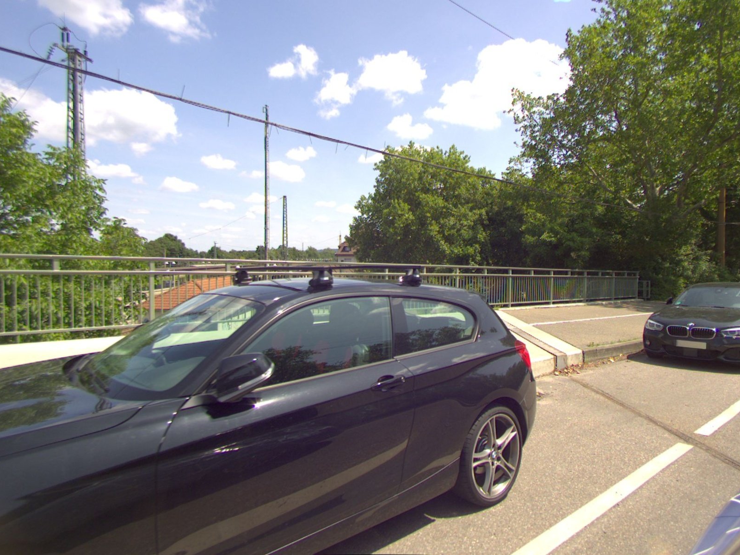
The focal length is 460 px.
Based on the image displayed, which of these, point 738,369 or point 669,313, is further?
point 669,313

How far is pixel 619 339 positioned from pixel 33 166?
1347 centimetres

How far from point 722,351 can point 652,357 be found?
1238 mm

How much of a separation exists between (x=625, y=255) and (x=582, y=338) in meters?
18.5

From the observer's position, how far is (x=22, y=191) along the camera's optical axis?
31.3 ft

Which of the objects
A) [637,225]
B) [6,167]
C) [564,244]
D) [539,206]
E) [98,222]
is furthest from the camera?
[539,206]

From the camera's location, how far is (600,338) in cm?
899

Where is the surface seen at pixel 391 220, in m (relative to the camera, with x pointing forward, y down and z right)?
(49.82, -6.00, 2.39)

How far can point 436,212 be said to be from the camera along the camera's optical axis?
4822 cm

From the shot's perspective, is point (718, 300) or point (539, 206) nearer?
point (718, 300)

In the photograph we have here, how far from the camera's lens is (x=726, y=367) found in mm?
7511

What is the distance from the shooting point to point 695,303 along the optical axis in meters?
8.70

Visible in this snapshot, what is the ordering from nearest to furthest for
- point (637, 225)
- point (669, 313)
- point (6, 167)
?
point (669, 313), point (6, 167), point (637, 225)

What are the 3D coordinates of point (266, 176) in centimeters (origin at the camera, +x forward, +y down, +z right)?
(5577, -1176, -1251)

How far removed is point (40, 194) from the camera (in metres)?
9.73

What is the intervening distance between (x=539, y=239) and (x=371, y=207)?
39.7 meters

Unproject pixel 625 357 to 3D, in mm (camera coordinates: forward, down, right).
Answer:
(8261, 1399, 4620)

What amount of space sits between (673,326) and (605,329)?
2.50 m

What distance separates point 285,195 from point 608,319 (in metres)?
57.5

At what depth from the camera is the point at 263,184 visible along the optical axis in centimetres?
5531

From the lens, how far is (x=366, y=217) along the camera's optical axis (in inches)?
2174

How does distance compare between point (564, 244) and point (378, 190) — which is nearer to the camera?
point (564, 244)

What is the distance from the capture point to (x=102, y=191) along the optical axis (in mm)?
11394
